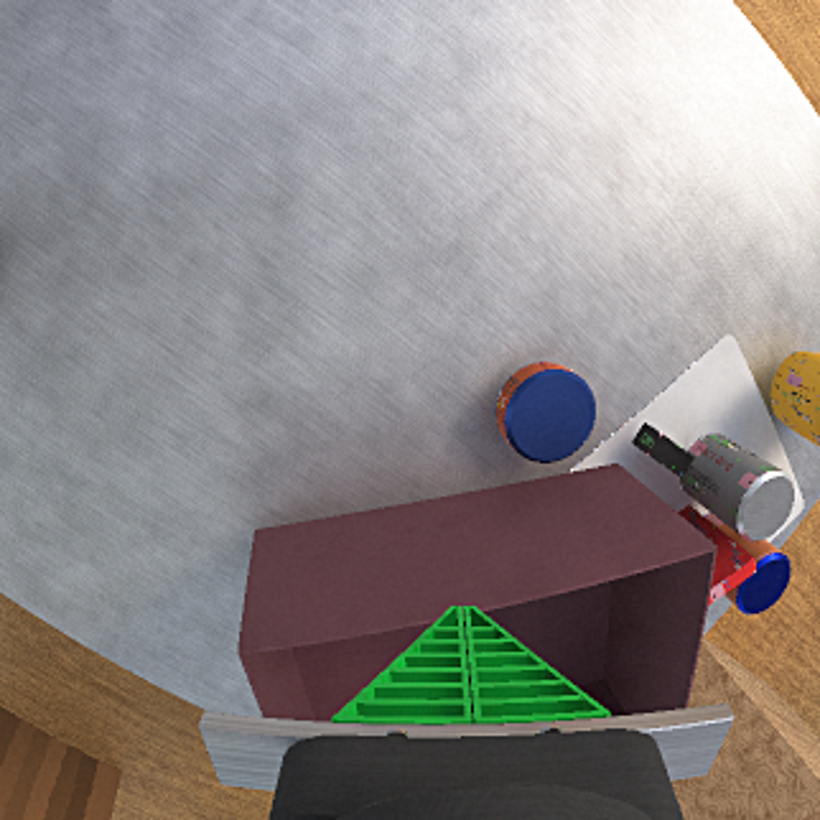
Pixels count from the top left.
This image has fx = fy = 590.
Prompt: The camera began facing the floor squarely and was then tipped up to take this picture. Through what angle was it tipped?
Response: Around 19°.

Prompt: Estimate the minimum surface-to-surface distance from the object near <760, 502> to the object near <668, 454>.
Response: Around 8 mm.

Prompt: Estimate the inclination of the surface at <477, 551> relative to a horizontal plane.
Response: Around 90°.

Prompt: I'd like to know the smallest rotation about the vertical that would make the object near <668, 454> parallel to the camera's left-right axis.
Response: Around 32°.

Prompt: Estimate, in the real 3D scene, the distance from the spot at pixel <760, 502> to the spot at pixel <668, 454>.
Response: Around 101 mm.

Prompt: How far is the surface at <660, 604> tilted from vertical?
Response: Around 0°.

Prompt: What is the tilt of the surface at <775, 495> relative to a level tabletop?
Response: Around 0°.

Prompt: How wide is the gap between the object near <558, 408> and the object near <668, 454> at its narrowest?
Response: Around 65 mm.

